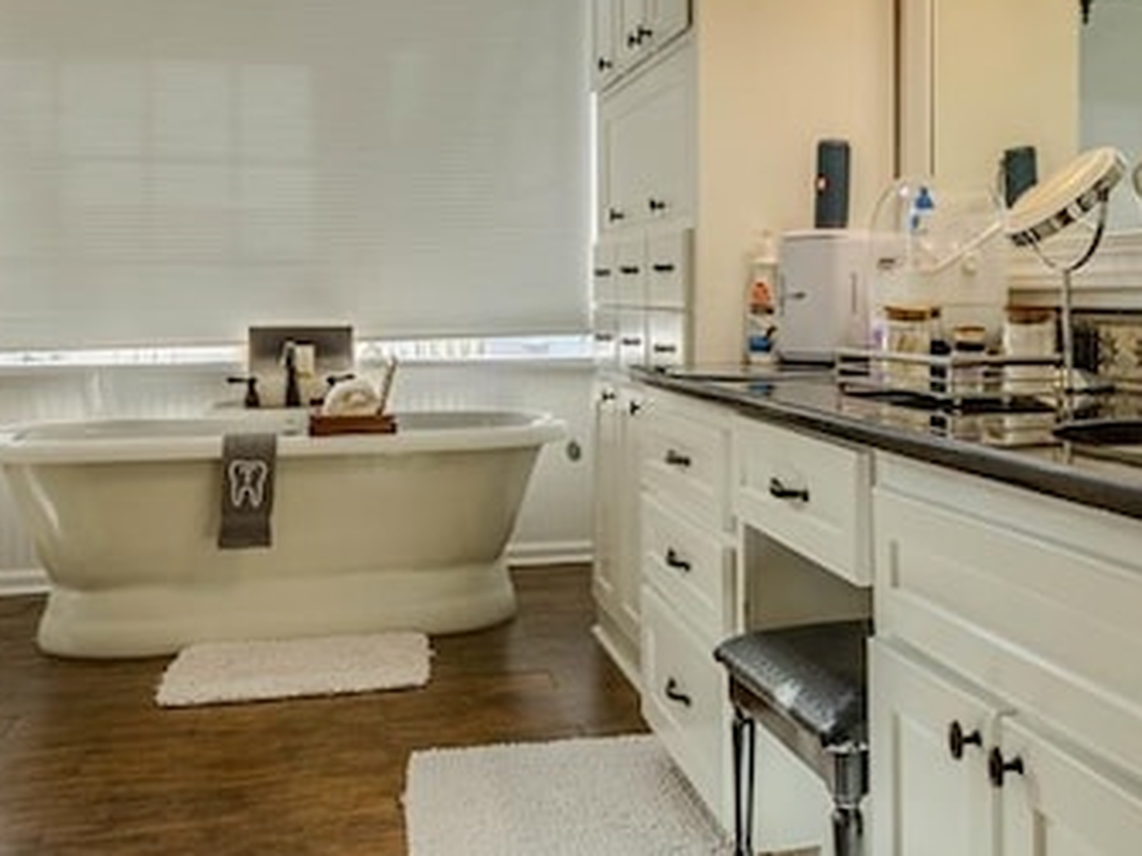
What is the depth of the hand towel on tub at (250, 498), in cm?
360.5
